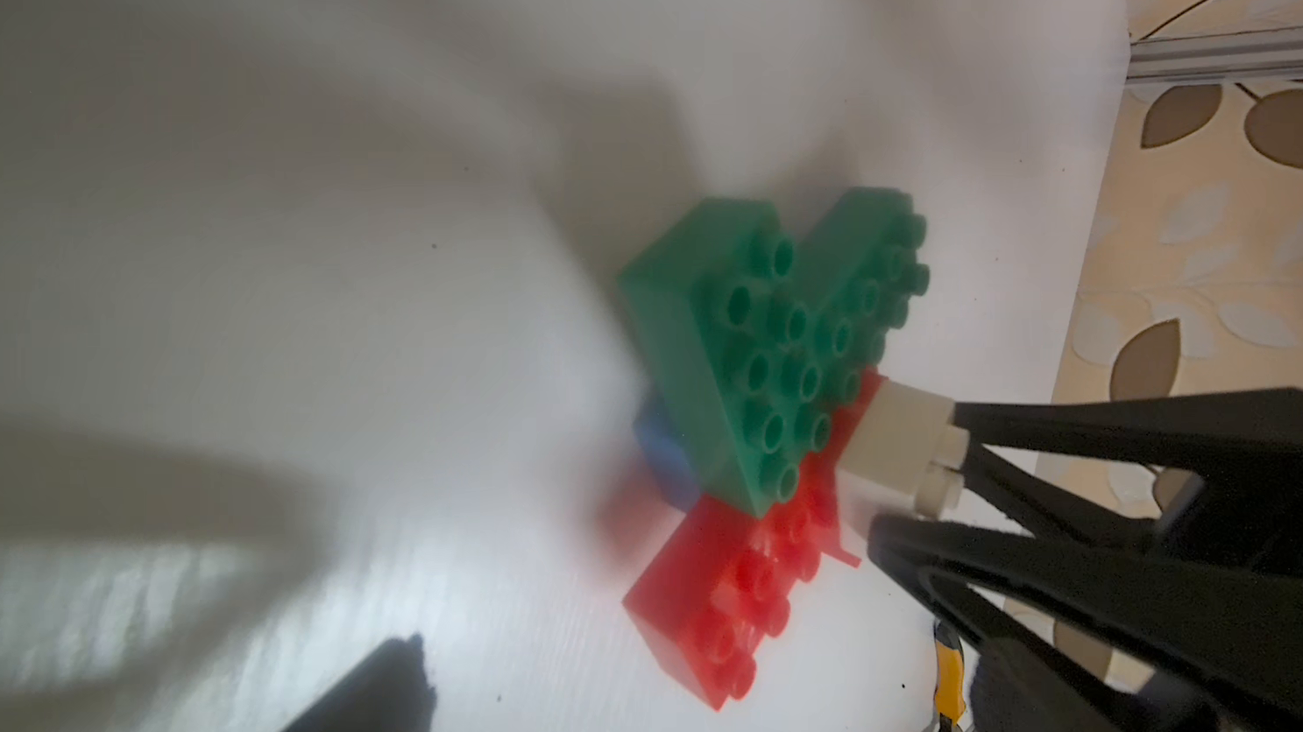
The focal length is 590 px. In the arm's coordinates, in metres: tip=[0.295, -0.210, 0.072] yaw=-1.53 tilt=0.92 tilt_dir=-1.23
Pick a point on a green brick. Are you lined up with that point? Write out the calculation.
Green brick: at (725, 331)
Spot straight below the gripper: (500, 541)
Offset right in the image: about 0.033 m
Offset up in the image: about 0.044 m
Image right, in the arm's axes = (cos(yaw), sin(yaw)) = (cos(-1.53), sin(-1.53)) = (0.041, -0.999)
Image up, in the arm's axes = (-sin(yaw), cos(yaw)) = (0.999, 0.041)
Move = offset right * image right + offset up * image up = 0.033 * (0.041, -0.999) + 0.044 * (0.999, 0.041) = (0.045, -0.031) m
New position = tip + move = (0.295, -0.210) + (0.045, -0.031) = (0.340, -0.241) m
Length of the move = sqrt(0.045^2 + (-0.031)^2) = 0.055 m
Lined up (within 0.02 m)? 0.055 >= 0.02, so no
